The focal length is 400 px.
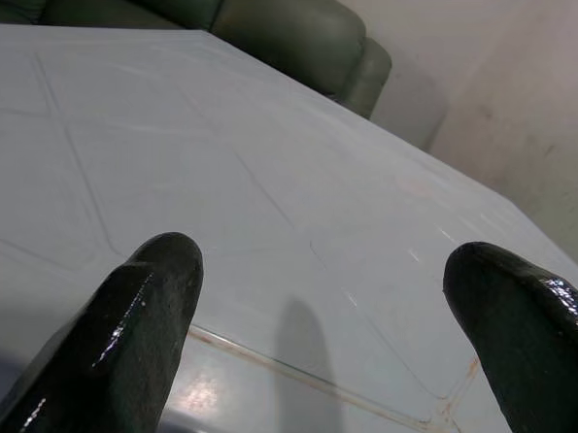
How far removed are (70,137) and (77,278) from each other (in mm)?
100

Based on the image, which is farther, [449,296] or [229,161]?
[229,161]

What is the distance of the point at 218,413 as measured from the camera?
11.0 centimetres

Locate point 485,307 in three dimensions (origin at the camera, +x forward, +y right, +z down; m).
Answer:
(0.083, 0.043, 0.020)

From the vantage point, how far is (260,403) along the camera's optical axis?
4.70 inches

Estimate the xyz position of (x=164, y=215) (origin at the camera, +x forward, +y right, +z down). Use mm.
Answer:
(178, -56, -1)

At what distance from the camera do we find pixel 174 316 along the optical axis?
0.267ft

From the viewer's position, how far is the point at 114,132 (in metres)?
0.222

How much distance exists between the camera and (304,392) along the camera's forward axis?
13.1cm

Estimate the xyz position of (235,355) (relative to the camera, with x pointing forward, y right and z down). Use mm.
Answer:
(130, -18, 47)

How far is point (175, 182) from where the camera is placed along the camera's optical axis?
0.682 ft

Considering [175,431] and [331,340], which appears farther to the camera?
[331,340]

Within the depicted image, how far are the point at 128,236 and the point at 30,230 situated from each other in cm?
3.3

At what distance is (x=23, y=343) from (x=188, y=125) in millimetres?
214

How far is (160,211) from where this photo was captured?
179 millimetres

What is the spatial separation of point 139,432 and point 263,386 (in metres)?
0.062

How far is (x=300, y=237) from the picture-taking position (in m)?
0.224

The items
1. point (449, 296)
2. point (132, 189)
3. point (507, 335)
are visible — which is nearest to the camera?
point (507, 335)

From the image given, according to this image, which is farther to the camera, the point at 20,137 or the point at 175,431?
the point at 20,137

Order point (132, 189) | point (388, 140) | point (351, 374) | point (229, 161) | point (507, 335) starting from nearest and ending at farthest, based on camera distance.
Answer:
point (507, 335) < point (351, 374) < point (132, 189) < point (229, 161) < point (388, 140)

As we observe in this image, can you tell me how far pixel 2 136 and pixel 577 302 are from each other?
207mm

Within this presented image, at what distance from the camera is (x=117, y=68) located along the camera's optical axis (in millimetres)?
322

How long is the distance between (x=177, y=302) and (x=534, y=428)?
73 mm
